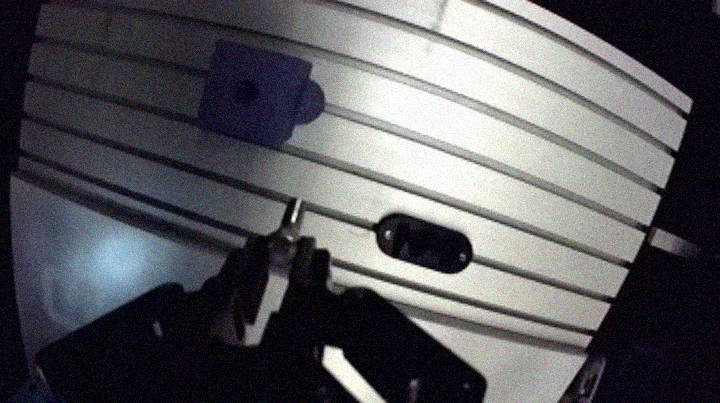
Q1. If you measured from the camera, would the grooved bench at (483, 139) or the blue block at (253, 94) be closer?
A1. blue block

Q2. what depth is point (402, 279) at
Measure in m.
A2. 0.441

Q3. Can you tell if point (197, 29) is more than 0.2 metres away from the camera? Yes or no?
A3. yes

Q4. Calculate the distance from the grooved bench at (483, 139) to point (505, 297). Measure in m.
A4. 0.180

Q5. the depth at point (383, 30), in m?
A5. 0.361

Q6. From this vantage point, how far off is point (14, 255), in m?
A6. 0.432

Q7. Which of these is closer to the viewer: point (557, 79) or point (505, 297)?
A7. point (557, 79)

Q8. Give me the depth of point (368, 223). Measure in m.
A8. 0.422

